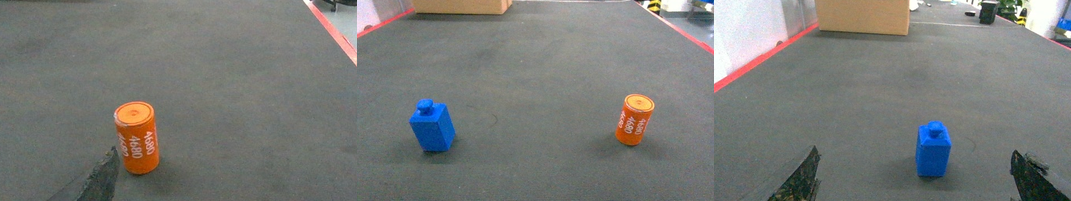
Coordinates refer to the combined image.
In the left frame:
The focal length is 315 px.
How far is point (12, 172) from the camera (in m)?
0.391
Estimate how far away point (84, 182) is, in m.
0.082
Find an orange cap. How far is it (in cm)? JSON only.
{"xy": [137, 138], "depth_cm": 35.7}
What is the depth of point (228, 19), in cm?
94.0
